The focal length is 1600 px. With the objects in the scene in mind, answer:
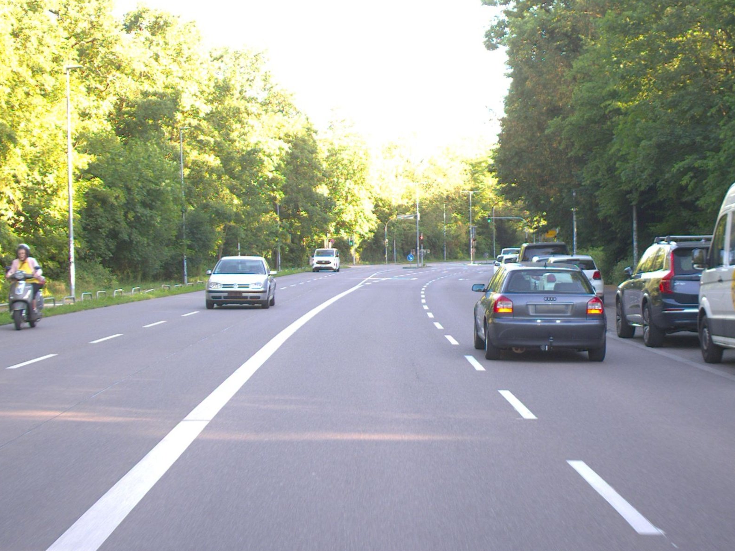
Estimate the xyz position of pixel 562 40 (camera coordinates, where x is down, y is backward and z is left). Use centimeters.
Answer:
(-1006, -6879, -838)

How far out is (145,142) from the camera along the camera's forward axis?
75863mm

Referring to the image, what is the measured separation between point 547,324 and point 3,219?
95.0 feet

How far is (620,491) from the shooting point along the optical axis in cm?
1020

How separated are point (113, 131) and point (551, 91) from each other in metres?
23.3

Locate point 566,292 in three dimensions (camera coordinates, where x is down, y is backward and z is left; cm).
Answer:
(22, -2143, -267)

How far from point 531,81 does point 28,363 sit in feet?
174

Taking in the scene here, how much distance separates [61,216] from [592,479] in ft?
165

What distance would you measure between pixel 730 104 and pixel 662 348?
60.1 ft

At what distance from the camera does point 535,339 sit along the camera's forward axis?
2151 cm

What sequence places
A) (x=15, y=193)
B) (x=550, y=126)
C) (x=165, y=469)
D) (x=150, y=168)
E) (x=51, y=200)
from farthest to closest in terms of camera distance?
(x=150, y=168) → (x=550, y=126) → (x=51, y=200) → (x=15, y=193) → (x=165, y=469)

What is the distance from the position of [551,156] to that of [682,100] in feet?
76.2

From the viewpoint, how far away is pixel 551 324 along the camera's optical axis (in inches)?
841

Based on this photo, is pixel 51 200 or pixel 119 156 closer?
pixel 51 200

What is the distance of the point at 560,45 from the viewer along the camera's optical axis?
68.8 meters

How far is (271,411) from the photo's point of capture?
49.4 feet

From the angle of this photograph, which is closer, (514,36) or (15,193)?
(15,193)

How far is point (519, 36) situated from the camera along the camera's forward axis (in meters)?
76.3

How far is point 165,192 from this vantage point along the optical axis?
7658 cm

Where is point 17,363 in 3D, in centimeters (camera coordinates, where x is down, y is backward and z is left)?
(115, -2117, 462)

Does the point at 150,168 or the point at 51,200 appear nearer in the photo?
the point at 51,200

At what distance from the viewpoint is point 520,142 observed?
225ft

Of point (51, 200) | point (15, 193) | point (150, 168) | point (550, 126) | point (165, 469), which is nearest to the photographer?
point (165, 469)
